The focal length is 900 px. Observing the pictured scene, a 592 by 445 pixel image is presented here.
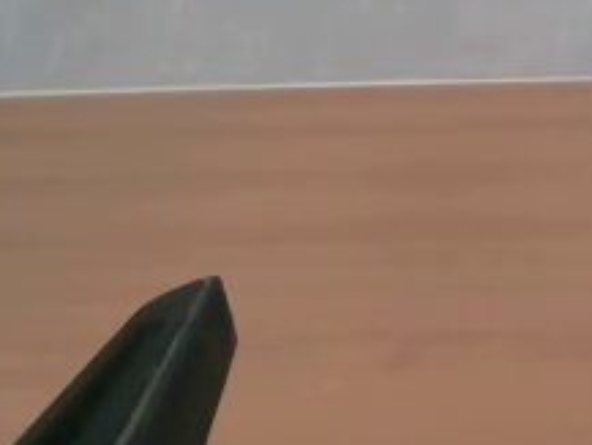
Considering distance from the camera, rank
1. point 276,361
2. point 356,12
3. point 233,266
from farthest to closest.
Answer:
point 356,12
point 233,266
point 276,361

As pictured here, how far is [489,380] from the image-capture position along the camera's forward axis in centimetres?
49.3

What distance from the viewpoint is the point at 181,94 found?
1.014m

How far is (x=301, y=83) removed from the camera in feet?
3.292

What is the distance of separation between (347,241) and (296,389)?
18.0cm

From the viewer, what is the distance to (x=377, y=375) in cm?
51.5

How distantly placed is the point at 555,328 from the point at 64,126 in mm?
592

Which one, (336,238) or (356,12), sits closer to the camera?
(336,238)

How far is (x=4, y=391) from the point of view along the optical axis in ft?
1.818

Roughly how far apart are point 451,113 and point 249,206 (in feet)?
0.839

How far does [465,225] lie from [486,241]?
31 millimetres

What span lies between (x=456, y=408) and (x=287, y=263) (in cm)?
21.0

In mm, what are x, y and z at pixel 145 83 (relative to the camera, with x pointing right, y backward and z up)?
(-153, -1035, 146)

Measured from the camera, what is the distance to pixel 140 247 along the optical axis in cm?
70.1

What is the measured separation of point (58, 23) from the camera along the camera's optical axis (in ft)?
3.349

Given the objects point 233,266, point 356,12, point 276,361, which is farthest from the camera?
point 356,12

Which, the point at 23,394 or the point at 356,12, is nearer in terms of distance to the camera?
the point at 23,394

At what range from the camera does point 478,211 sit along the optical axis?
0.684m

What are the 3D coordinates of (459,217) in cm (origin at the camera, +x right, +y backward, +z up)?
(12.6, -67.8, 0.5)

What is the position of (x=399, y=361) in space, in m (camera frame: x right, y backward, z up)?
(0.061, -0.523, -0.082)

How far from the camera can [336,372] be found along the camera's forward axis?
52.3cm

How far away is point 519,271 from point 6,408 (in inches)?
12.90

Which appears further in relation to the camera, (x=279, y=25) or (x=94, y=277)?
(x=279, y=25)
